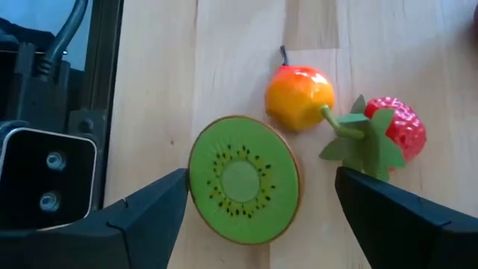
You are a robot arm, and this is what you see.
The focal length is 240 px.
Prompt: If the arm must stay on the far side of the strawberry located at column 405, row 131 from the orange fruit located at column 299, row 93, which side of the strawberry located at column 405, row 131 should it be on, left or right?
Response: right

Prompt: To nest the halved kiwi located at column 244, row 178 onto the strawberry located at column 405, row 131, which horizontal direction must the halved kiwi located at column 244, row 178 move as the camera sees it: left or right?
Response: right

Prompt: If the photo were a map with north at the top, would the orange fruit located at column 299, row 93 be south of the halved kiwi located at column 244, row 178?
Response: no

